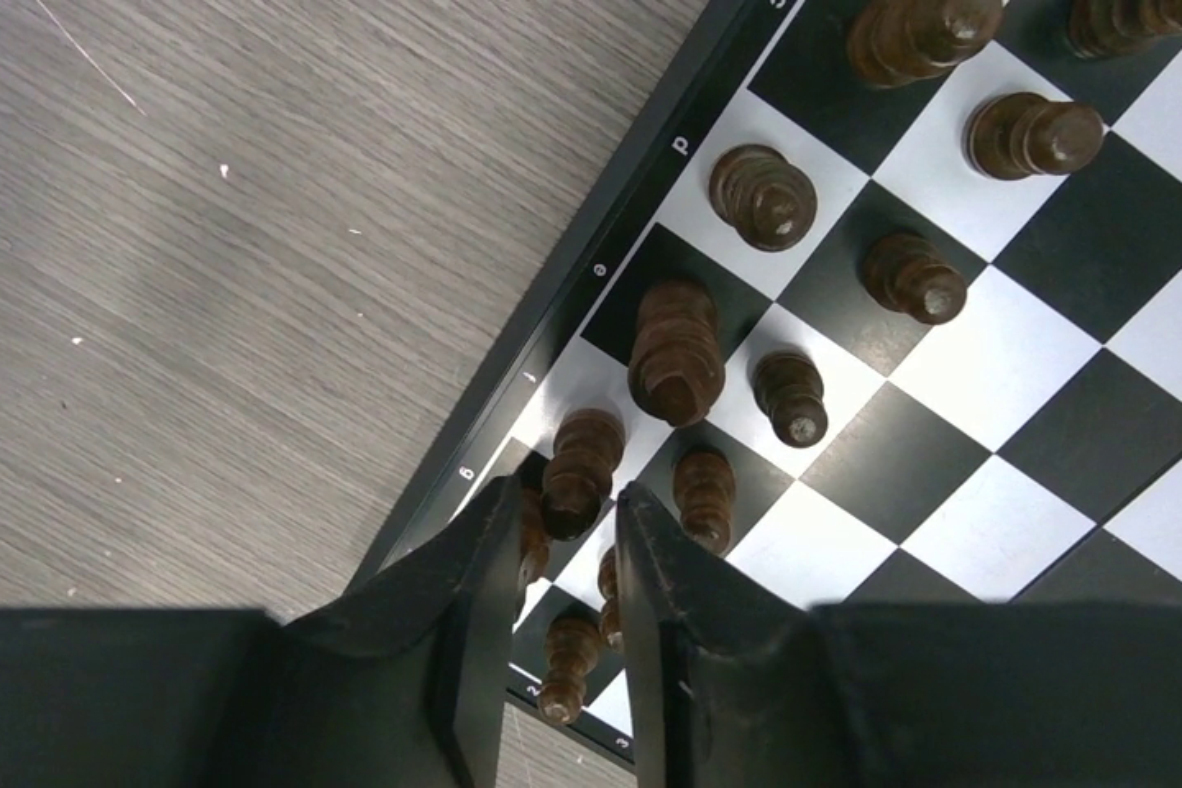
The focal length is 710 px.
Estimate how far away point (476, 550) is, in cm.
9.8
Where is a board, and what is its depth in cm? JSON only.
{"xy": [1043, 467], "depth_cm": 16.3}
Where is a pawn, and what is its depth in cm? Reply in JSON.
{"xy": [1033, 135], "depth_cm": 11.8}
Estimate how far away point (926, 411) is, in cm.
16.1
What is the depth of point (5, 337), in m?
0.21
